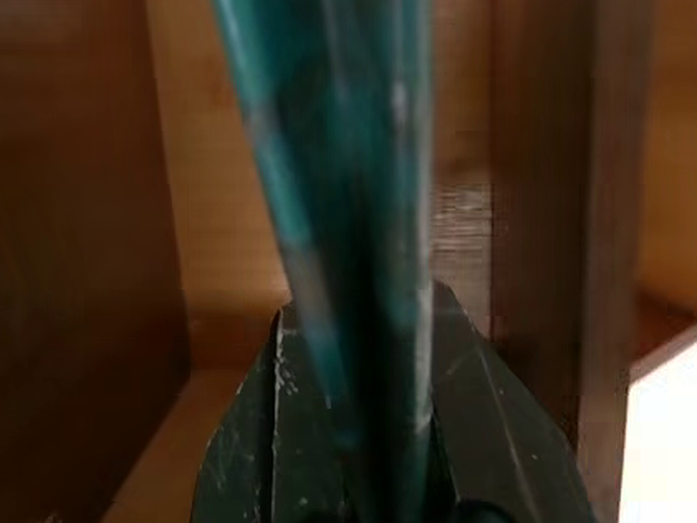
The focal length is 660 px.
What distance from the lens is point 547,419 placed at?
7.1 centimetres

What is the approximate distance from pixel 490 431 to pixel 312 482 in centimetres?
1.9

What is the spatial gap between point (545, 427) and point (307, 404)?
25 millimetres

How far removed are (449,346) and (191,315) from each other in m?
0.410

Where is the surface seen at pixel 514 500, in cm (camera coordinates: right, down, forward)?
(1.5, 2.2, 6.1)

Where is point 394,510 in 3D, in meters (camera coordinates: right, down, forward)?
(0.005, 0.026, 0.068)

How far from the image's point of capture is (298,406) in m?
0.071

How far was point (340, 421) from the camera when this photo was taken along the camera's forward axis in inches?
2.56

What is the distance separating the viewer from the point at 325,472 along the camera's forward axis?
0.063 metres

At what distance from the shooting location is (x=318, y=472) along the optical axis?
0.206ft

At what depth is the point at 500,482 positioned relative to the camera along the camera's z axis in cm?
6.3

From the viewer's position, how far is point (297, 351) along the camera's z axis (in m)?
0.078

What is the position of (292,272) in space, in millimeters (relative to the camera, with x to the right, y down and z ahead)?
(-5, 1, 60)

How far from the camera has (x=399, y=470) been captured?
0.217 ft

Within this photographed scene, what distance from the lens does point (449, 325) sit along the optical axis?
8.1cm
